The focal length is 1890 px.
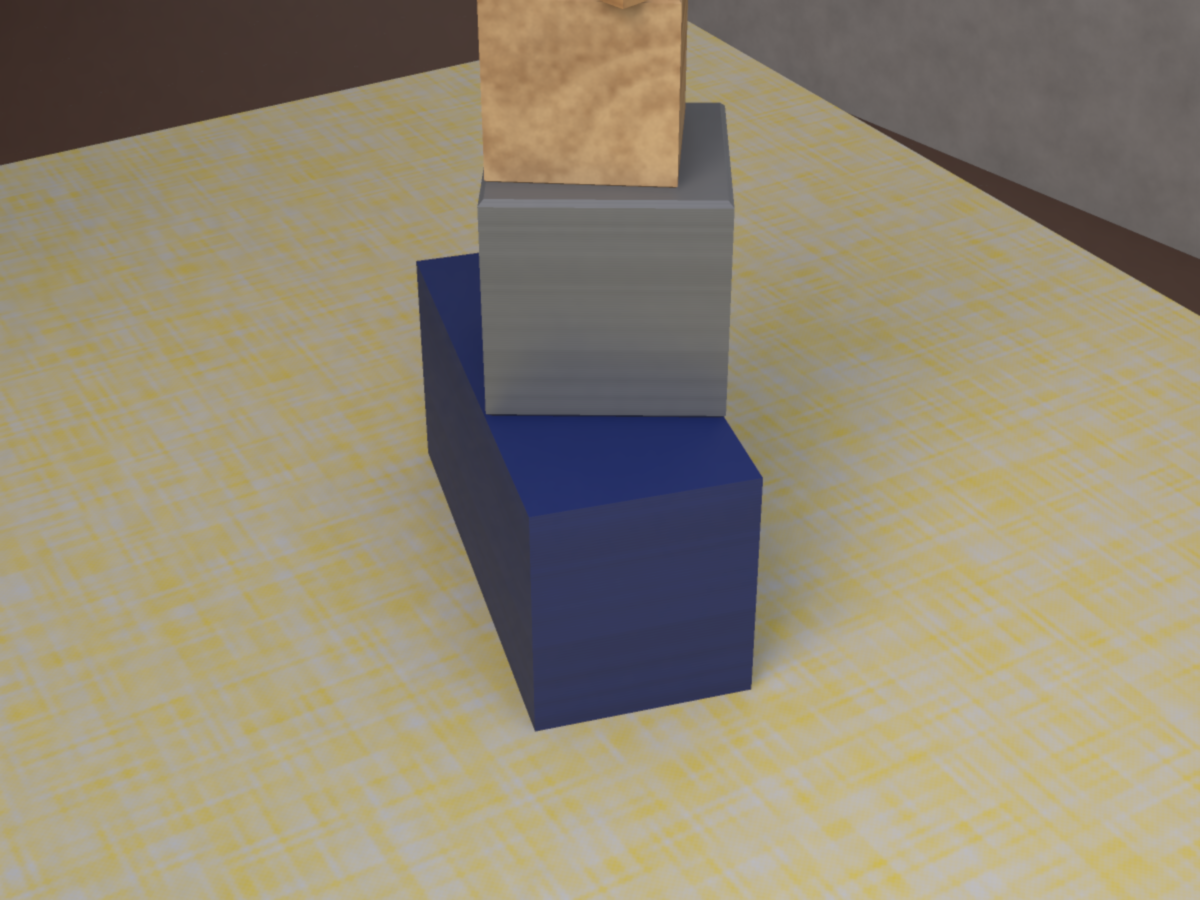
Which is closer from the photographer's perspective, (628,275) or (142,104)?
(628,275)

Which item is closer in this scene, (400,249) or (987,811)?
(987,811)

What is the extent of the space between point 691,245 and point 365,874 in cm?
13.2

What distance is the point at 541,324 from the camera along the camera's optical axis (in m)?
0.367

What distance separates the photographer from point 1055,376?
49.5cm

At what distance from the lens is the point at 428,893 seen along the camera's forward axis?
1.129 ft

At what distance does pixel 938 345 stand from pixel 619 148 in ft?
0.591

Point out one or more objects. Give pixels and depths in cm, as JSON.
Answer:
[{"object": "block", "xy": [592, 531], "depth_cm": 35.7}]

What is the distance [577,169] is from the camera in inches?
14.02

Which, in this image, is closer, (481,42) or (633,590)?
(481,42)

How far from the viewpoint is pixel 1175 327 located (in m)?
0.516

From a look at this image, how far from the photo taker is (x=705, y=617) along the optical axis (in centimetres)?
37.7

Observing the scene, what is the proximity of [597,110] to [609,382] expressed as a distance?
0.055m

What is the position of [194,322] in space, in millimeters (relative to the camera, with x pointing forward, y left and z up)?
(519, 112, 35)

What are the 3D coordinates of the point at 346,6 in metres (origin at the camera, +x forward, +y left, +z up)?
(3.199, 0.430, 0.752)

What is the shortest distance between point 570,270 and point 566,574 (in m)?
0.058

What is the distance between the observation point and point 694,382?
37.4 centimetres

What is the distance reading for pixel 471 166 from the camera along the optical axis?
1.976 ft
